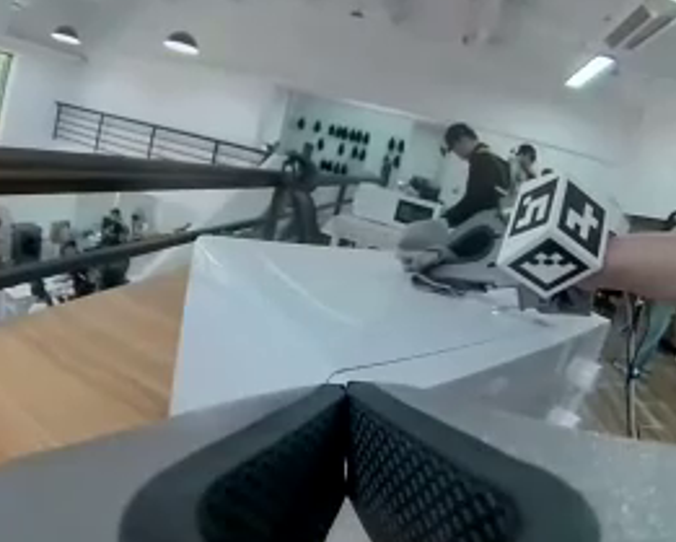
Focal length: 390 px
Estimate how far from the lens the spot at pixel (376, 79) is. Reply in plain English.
It's roughly 17.2 feet from the lens.

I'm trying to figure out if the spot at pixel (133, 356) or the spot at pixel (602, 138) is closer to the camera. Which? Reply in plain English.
The spot at pixel (133, 356) is closer to the camera.

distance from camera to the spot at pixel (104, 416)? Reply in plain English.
1.5 feet or so.

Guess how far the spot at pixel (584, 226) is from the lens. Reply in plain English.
Roughly 1.0 feet.

